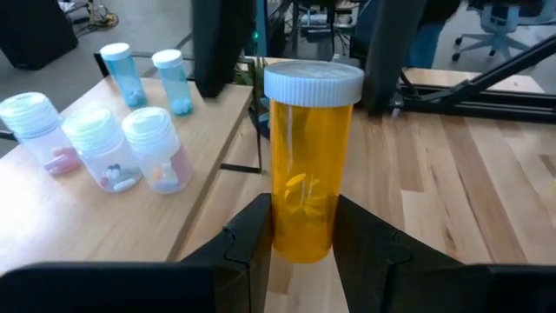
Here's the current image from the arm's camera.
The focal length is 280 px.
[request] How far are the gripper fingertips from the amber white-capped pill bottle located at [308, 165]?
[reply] 1.2 inches
